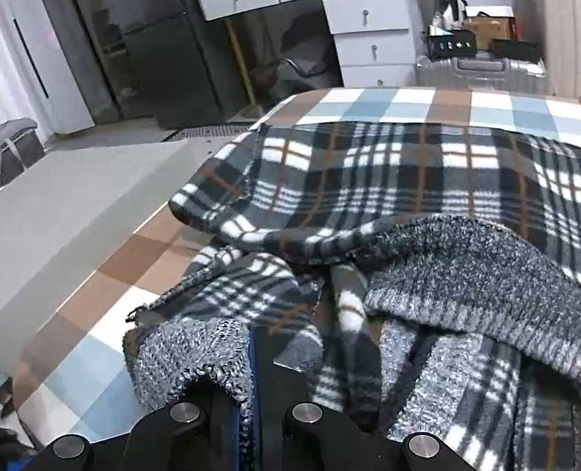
Between the surface at 133,133 and the surface at 247,175, the one lying at greater depth is the surface at 133,133.
Of the surface at 372,343 and the surface at 308,227, the one sitting further away is the surface at 308,227.
The z-distance from the camera to the surface at 352,77 is 1.5 m.
The camera sees the surface at 41,42 at a depth of 2.1 m.
The surface at 153,69 lies at roughly 1.9 m from the camera.
Taking depth into account, the surface at 247,175 and the surface at 41,42 are 2.9 m apart.
